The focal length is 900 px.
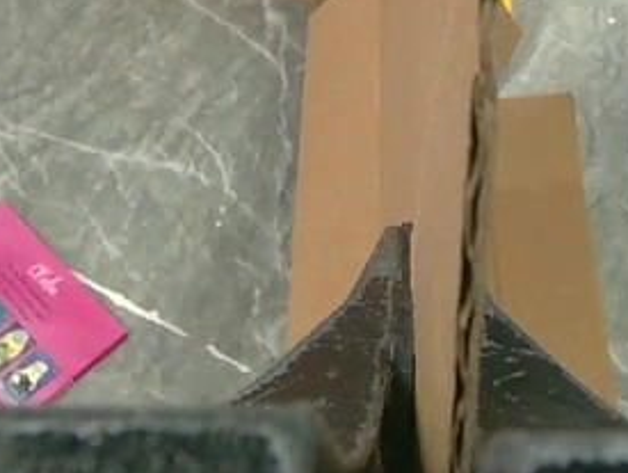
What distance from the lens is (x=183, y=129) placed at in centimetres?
60.8

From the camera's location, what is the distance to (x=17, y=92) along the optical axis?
64.4 cm

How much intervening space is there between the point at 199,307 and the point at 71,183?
5.10 inches

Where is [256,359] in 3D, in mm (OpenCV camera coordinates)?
(-30, 67, 516)

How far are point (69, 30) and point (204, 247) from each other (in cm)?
22.3

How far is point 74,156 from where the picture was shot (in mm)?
608

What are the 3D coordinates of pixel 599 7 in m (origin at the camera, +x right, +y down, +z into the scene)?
(0.206, -0.165, 0.616)

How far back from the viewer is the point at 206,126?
0.607m

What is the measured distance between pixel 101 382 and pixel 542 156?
27.6cm

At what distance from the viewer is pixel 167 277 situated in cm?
55.1

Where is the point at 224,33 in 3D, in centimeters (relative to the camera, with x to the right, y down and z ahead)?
(-6.4, -14.7, 64.9)

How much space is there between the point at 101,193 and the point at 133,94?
8.0 centimetres

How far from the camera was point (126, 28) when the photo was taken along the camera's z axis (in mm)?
664

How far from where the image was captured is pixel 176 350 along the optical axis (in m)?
0.526

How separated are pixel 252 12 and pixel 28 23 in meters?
0.166

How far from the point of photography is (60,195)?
1.946 feet

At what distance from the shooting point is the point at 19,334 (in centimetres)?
53.9
